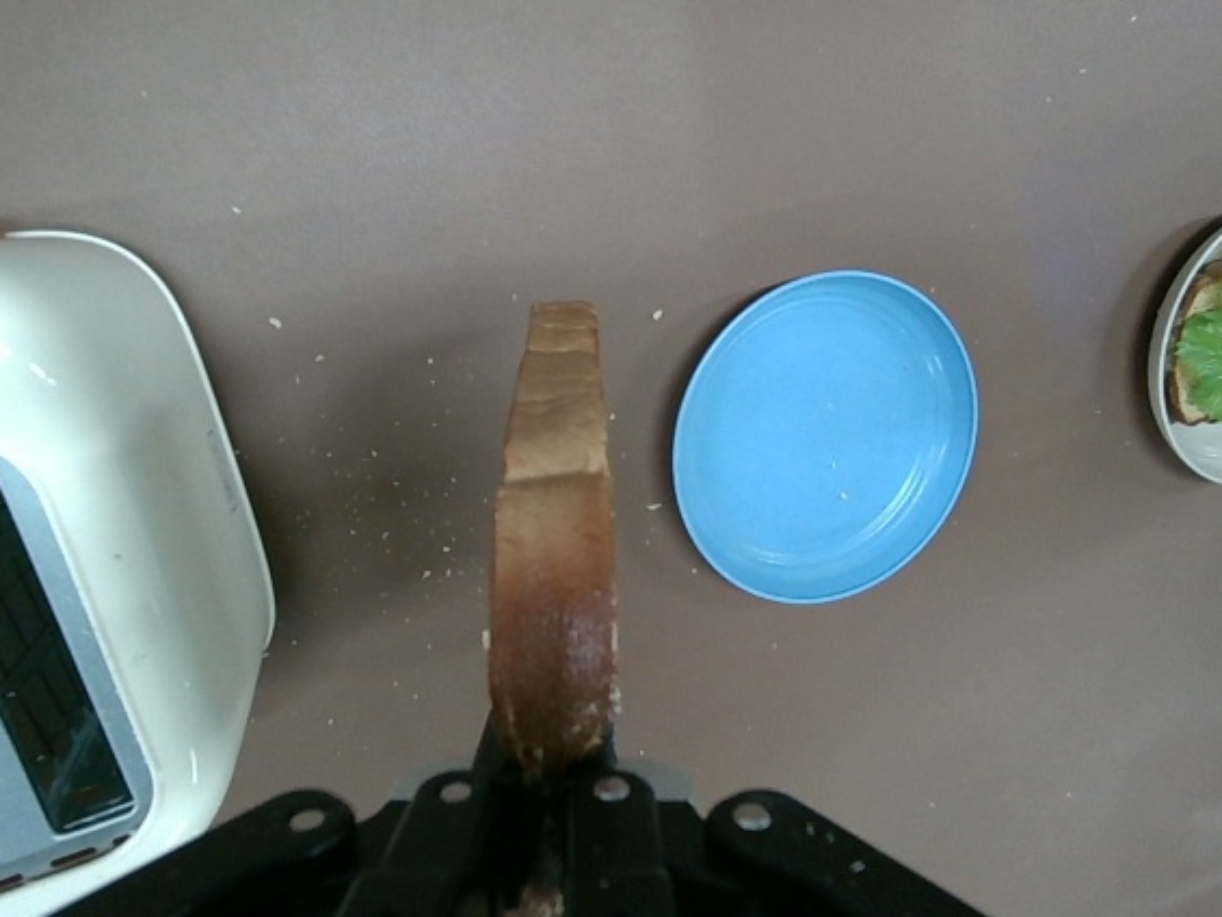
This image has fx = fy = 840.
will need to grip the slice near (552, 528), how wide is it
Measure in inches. 0.7 in
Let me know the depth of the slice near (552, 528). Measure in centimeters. 12.7 cm
